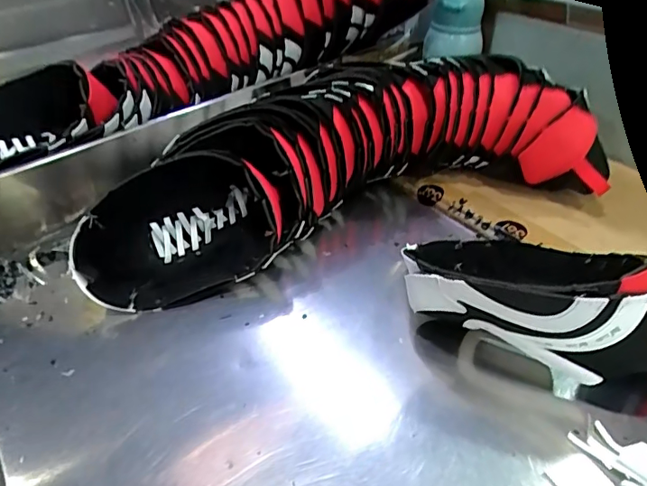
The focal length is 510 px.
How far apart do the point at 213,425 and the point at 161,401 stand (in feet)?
0.17

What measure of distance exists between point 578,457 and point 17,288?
56.0cm

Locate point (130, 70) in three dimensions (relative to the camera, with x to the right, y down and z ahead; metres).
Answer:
(-0.221, -0.198, 0.589)

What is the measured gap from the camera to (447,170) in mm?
651

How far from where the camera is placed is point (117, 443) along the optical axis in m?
0.40

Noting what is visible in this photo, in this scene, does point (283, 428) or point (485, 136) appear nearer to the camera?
point (283, 428)

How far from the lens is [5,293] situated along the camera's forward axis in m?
0.57

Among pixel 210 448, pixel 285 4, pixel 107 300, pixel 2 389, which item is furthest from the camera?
pixel 285 4

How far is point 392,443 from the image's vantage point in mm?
387

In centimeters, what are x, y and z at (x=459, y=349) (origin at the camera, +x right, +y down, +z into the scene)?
(12.3, 9.6, 46.5)

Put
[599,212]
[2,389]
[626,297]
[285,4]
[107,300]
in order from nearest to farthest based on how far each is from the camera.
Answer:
[626,297] < [2,389] < [107,300] < [599,212] < [285,4]

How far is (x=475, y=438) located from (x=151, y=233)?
36.8 cm

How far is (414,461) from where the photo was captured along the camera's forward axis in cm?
37.6

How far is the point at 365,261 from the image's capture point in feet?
1.85

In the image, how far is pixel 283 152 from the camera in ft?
1.74

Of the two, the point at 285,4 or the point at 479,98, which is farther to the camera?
the point at 285,4

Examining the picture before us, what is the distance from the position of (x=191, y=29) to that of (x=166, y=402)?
444mm

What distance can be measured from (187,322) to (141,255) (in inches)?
3.90

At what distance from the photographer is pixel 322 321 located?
19.05 inches

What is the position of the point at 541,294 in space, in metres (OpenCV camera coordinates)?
(0.158, 0.038, 0.373)

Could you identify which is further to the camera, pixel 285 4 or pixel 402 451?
pixel 285 4

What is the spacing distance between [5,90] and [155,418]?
1.638 feet

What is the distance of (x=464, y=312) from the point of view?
16.73 inches
